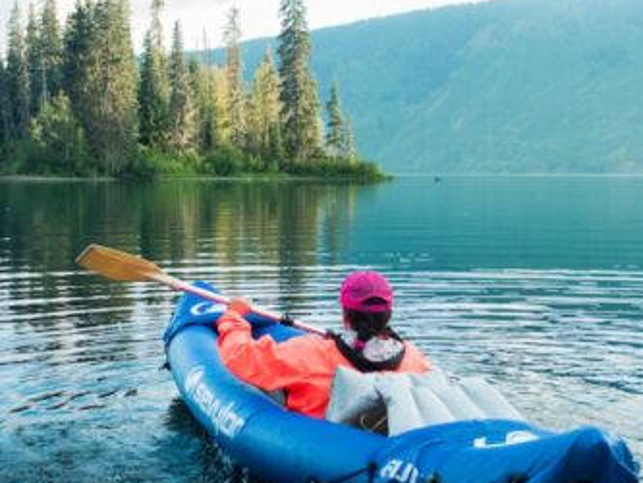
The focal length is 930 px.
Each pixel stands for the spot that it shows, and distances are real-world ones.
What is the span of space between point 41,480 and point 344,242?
2204 centimetres

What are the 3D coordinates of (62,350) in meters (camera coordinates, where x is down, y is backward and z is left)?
(1.53, -12.79, 3.64)

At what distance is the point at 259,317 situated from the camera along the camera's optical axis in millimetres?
11303

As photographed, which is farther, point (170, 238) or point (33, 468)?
point (170, 238)

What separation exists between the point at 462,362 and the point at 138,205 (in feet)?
116

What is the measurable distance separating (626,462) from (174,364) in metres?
6.14

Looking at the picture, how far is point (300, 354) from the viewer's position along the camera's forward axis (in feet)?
25.1

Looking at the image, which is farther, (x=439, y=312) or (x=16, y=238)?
(x=16, y=238)

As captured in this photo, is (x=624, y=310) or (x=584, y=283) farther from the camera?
(x=584, y=283)

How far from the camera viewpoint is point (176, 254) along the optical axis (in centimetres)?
2495

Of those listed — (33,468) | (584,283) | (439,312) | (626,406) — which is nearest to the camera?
(33,468)

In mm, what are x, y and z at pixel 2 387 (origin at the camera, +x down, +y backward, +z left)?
(1730, -10726, 3786)

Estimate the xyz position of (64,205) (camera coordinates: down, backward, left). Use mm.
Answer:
(-1755, -44865, 12602)

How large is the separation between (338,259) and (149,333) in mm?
10702

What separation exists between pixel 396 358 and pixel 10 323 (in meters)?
9.08

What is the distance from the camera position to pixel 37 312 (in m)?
15.7

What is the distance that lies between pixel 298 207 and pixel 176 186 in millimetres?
26687

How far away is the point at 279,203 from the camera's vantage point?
1936 inches

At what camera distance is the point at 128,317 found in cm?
1561

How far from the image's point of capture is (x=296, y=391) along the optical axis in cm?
763

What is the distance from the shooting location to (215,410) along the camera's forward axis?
330 inches

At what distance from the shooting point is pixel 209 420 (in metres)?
8.52

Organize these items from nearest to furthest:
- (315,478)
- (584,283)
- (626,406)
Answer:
(315,478)
(626,406)
(584,283)
